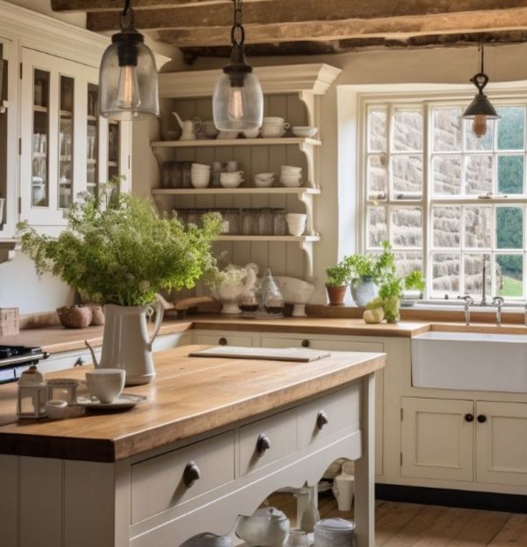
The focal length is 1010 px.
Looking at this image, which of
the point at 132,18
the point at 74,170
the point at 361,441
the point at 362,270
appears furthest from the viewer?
the point at 362,270

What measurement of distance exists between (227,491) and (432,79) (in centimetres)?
394

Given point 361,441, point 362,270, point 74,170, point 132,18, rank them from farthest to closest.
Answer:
point 362,270
point 74,170
point 361,441
point 132,18

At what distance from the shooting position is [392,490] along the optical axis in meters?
5.70

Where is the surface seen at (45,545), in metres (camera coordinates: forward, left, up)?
(2.41, 0.52, -0.65)

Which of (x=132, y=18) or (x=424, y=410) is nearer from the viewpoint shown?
(x=132, y=18)

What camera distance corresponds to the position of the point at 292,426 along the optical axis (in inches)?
133

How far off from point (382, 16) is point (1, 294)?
2436 mm

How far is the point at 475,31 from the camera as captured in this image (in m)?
5.67

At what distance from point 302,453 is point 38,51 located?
2.56 m

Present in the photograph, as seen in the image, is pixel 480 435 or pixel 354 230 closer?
pixel 480 435

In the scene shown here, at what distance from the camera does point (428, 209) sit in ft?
21.6

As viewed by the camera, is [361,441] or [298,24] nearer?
[361,441]

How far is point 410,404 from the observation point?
561 cm

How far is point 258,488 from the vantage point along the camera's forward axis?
311 centimetres

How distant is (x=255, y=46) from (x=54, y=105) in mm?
1882

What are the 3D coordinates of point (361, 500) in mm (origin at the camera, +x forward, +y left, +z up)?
(4133, -399, -929)

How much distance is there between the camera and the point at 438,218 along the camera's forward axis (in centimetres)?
657

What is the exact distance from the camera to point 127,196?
10.9 feet

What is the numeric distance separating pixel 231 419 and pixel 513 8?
3064 millimetres

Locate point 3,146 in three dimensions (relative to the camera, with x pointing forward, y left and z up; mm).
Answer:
(4738, 1218, 596)

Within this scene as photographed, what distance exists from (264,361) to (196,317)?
250cm

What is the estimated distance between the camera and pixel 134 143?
6.33 meters
